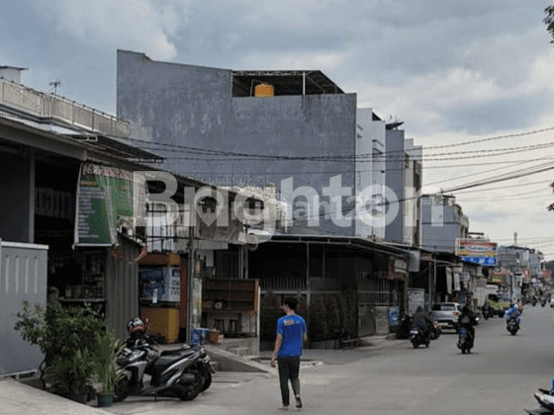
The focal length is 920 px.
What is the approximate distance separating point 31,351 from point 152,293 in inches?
362

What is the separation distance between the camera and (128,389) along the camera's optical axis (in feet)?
49.1

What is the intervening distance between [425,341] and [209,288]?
10.6 m

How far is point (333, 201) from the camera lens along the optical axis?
53058 mm

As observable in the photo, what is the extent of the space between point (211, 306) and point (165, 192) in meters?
6.32

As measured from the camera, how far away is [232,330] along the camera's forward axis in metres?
27.0

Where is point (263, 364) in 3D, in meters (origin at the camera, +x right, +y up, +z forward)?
(-0.34, -4.00, 23.37)

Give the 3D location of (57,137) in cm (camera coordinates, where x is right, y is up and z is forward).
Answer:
(-367, 117, 1541)

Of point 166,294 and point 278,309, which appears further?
point 278,309

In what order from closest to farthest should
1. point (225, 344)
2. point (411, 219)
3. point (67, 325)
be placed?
1. point (67, 325)
2. point (225, 344)
3. point (411, 219)

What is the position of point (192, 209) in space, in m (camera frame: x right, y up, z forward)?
(-2.14, -0.06, 23.20)

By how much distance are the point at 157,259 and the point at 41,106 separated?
14.3 meters

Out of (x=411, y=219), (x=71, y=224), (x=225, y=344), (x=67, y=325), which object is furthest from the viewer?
(x=411, y=219)

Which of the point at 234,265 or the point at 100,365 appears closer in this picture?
the point at 100,365

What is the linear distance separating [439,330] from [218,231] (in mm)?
21118

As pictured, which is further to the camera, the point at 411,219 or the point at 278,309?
the point at 411,219

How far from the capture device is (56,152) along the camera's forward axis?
15890mm

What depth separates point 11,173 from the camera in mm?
16511

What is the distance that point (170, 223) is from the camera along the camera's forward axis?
2490cm

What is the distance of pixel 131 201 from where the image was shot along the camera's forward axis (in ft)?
60.0

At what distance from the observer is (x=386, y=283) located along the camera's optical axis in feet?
148

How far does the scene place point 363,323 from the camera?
129ft

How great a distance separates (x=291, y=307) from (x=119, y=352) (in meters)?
2.89
